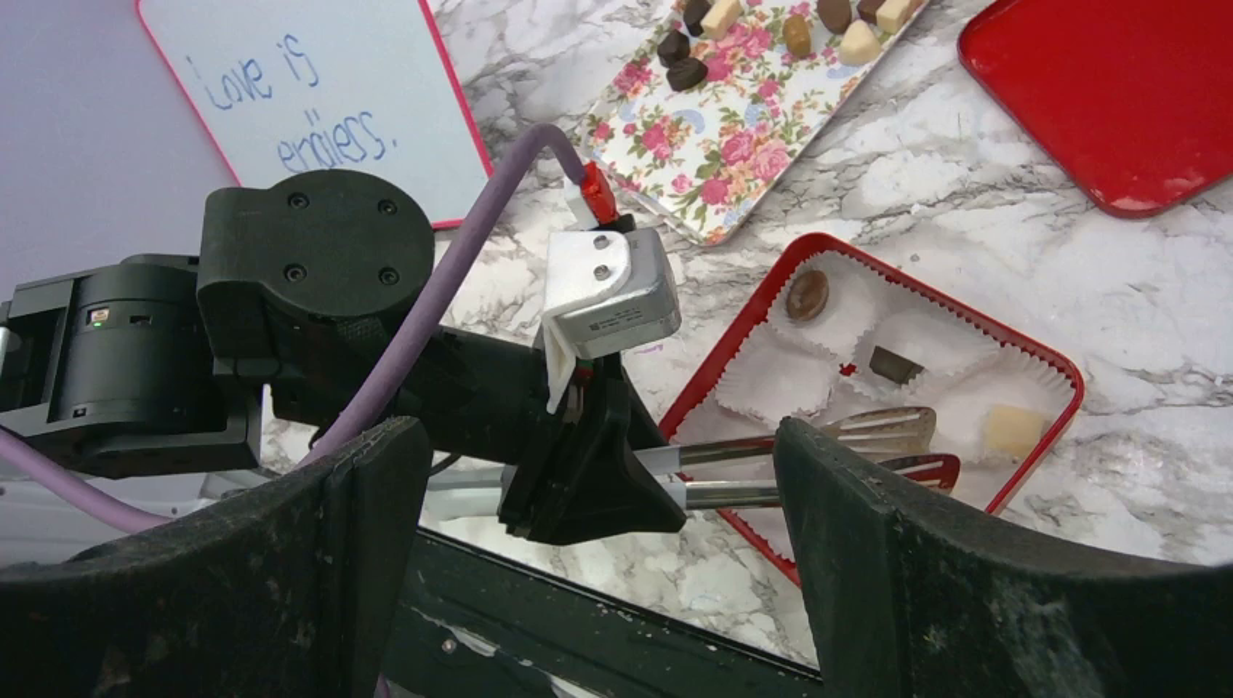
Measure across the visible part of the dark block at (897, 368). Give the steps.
Actual size: about 2.8 cm
Opposite edges: (872, 356), (915, 377)
Size in pixels = sqrt((915 - 872)^2 + (377 - 356)^2) = 48 px
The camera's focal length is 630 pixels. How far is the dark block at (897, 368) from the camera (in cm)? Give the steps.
Depth = focal length * actual size / size in pixels = 630 * 2.8 / 48 = 36.8 cm
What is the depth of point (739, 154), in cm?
51.5
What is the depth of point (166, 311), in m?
0.23
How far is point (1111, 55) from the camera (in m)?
0.39
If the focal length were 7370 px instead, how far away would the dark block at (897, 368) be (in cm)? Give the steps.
Depth = focal length * actual size / size in pixels = 7370 * 2.8 / 48 = 429.9 cm
